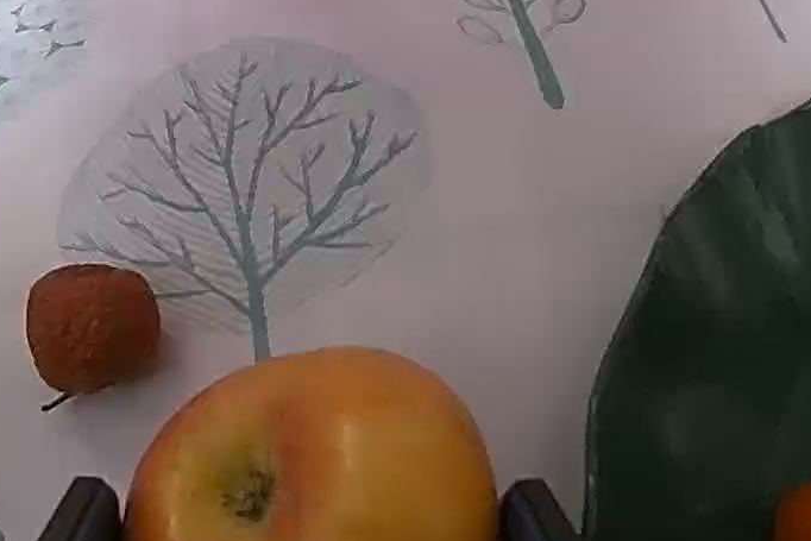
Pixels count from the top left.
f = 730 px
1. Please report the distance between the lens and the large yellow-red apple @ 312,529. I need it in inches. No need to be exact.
about 4 inches
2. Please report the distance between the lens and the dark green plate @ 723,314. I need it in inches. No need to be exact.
about 6 inches
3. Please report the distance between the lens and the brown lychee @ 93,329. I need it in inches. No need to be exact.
about 6 inches
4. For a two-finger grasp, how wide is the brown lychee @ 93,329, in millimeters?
about 31 millimeters
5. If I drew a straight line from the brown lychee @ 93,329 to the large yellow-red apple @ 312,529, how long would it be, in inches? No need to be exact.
about 3 inches
